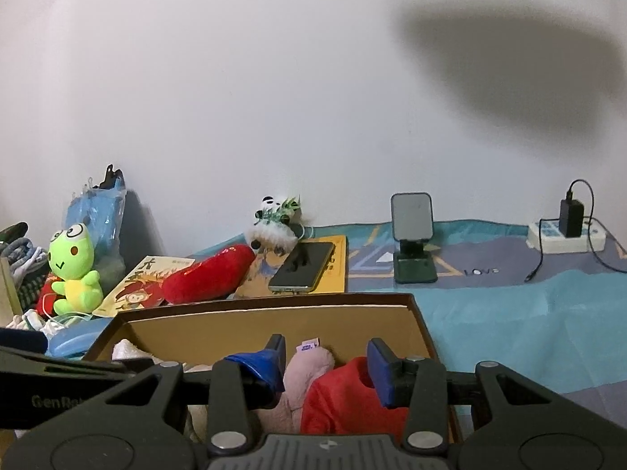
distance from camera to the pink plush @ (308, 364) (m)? approximately 0.28 m
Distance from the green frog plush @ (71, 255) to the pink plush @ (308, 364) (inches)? approximately 20 in
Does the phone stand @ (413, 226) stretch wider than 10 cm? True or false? false
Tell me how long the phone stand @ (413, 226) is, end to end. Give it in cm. approximately 15 cm
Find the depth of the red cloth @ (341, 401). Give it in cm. approximately 21 cm
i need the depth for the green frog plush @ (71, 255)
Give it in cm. approximately 48 cm
